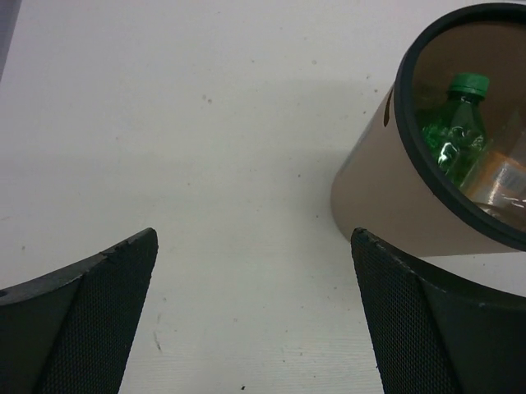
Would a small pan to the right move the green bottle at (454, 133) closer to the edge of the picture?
no
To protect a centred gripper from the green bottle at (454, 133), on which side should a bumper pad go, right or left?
right
